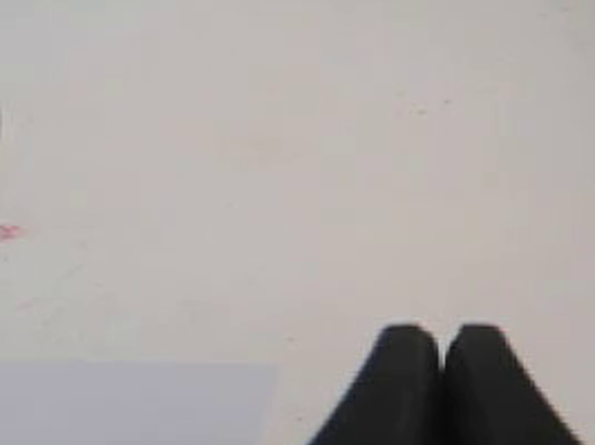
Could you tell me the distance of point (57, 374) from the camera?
0.391m

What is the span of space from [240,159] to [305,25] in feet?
0.419

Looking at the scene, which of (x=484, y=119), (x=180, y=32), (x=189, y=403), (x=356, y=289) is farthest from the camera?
(x=180, y=32)

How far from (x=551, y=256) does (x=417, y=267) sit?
0.051 metres

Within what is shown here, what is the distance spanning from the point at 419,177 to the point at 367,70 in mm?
99

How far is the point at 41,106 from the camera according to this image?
0.542 m

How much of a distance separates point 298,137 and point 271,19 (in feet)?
0.405

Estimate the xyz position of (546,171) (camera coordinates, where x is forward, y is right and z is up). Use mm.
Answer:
(453, 104, 21)

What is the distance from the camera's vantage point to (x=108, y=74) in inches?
22.11

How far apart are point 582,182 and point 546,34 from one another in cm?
13.2

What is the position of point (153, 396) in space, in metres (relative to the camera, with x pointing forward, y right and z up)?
(0.376, -0.047, -0.057)

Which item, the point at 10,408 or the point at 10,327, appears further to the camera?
the point at 10,327

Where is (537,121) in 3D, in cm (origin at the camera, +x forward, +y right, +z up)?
(48.3, 10.7, 4.5)

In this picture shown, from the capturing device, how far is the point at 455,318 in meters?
0.388

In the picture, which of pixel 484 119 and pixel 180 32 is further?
pixel 180 32

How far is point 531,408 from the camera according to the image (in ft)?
0.315

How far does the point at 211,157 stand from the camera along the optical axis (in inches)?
19.27

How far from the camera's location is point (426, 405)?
3.85 inches

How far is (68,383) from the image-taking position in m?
0.387

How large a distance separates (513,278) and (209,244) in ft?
0.395

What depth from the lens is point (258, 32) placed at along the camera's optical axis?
1.915 ft

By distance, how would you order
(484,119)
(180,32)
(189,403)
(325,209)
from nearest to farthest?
(189,403)
(325,209)
(484,119)
(180,32)
